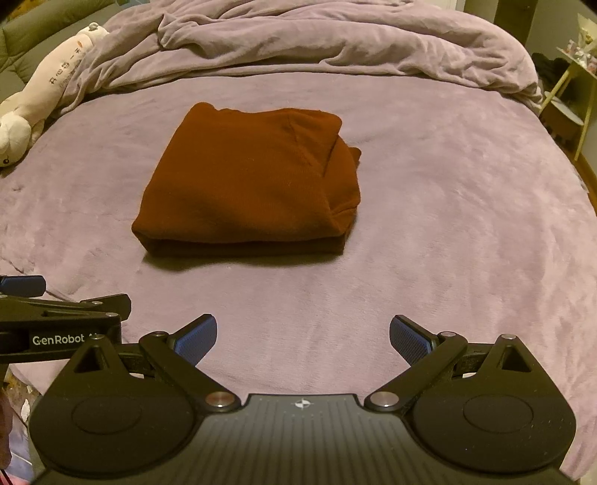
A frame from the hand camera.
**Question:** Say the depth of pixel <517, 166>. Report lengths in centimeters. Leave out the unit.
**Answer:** 34.6

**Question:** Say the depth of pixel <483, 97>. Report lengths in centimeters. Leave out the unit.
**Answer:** 46.5

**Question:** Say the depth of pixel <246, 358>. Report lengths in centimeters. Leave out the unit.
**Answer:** 22.1

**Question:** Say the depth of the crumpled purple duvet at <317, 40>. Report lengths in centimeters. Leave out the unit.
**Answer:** 47.5

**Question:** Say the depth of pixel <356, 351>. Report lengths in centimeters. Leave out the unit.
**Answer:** 22.3

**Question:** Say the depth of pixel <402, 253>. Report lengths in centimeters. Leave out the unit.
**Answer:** 26.9

